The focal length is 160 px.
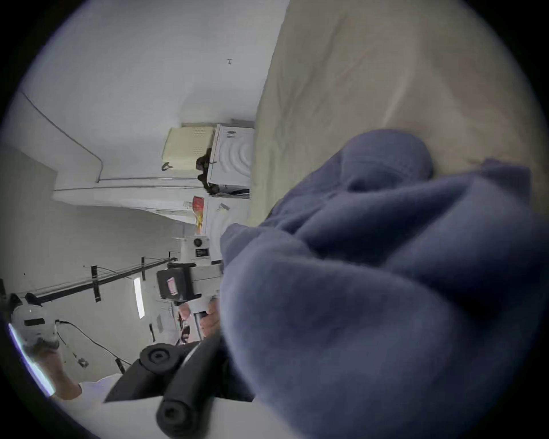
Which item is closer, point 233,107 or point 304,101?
point 304,101

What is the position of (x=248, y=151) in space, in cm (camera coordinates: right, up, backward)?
(-21.6, 55.4, -124.0)

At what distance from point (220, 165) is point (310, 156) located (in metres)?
1.21

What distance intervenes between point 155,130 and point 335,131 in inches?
80.48

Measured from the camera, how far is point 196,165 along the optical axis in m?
1.20

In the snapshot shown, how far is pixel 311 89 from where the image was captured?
0.12m

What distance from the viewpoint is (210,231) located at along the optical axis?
1113 mm

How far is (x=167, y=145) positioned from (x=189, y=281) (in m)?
1.55

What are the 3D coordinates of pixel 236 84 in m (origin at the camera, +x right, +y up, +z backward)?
(-0.276, 0.985, -0.893)

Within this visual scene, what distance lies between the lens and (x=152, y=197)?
1832 millimetres

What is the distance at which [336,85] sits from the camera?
0.08 m

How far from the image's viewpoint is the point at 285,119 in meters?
0.21

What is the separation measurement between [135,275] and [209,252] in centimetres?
461.6

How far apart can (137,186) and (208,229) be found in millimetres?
1758

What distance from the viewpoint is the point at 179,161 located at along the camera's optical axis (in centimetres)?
124.7

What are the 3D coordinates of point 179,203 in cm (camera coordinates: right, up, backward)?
(-127.2, 21.7, -193.8)

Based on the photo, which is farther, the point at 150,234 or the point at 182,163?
the point at 150,234

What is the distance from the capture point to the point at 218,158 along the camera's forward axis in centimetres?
118.3

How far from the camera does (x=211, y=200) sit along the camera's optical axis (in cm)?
114.1

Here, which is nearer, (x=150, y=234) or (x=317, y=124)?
(x=317, y=124)

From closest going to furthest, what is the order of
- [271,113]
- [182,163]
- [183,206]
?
[271,113] → [182,163] → [183,206]

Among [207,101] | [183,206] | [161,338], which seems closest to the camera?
[207,101]

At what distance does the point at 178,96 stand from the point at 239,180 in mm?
922
